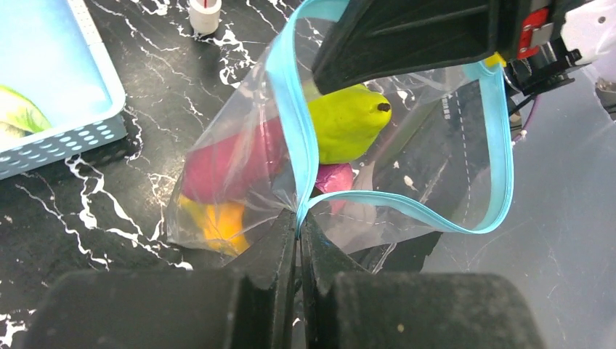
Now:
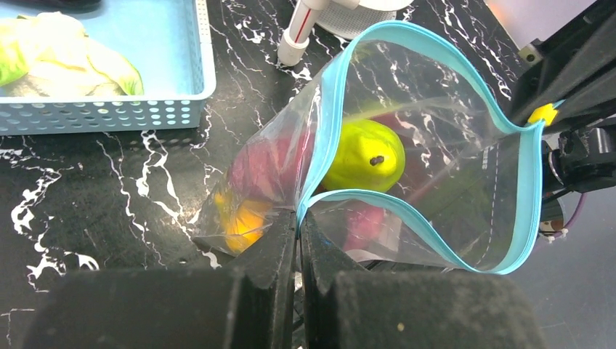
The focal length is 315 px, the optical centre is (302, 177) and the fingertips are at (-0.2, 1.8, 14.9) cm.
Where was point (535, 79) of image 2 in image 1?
[472, 15]
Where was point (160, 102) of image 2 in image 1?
[68, 132]
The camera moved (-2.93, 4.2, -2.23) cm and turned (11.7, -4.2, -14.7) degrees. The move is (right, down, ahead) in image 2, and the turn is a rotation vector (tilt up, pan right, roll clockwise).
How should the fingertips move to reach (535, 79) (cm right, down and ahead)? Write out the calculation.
Same point in image 1: (472, 15)
Lens distortion: small
Corrected for the turn = (472, 15) rotated by (-11.7, 4.2, 14.7) degrees = (518, 132)
Disparity in y = 132 - 79 = 53 px
Pixels from centre = 132 - 177 = -45 px
Depth = (focal length · move down - pixels from centre · move ahead) / disparity = (315 · 4.2 - (-45) · (-2.23)) / 53 = (1323 - 100.35) / 53 = 1222.65 / 53 = 23.1 cm
Right of the camera ≈ 17.4 cm
Down from the camera ≈ -7.3 cm
From the fingertips = (right, down, depth) - fingertips = (17.4, -7.3, 23.1) - (-0.2, 1.8, 14.9) = (17.6, -9.1, 8.2) cm
Is that point where the fingertips would close? no
